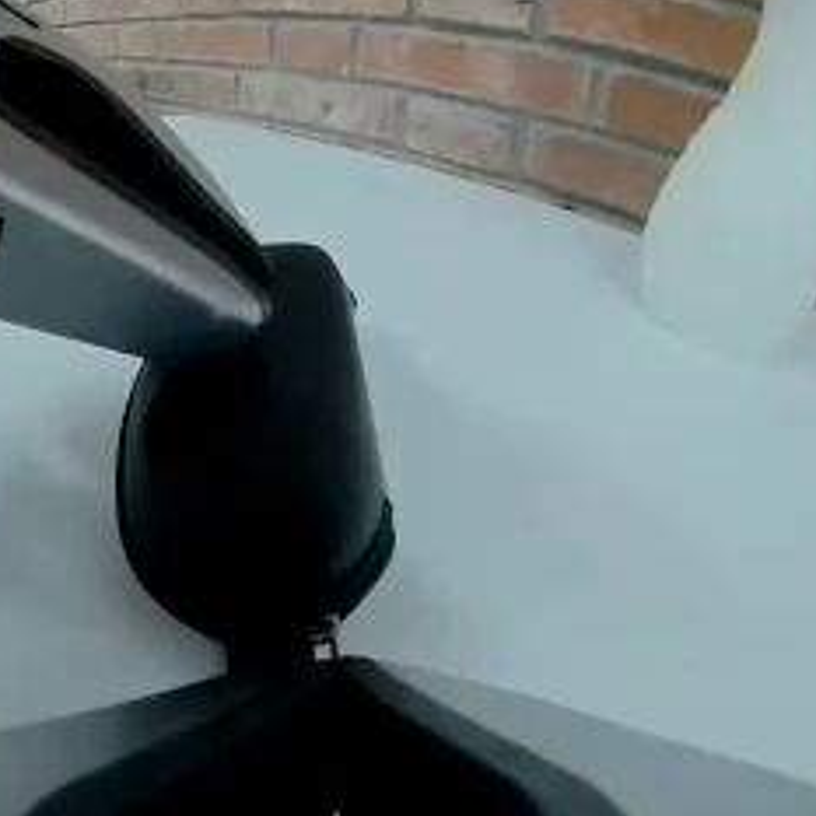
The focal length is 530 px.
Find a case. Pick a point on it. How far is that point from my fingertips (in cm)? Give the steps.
Where the fingertips would meet: pixel (316, 657), depth ≈ 10.7 cm
Case: pixel (257, 453), depth ≈ 13.0 cm
Ahead = object depth - fingertip depth = 13.0 - 10.7 = 2.3 cm
Right of the fingertips ≈ -1.6 cm
Down from the fingertips ≈ -4.2 cm
Straight-line distance = sqrt(ahead^2 + right^2 + down^2) = sqrt(2.3^2 + (-1.6)^2 + (-4.2)^2) = 5.0 cm
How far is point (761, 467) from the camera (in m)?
0.19
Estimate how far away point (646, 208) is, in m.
0.38
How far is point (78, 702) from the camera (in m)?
0.12
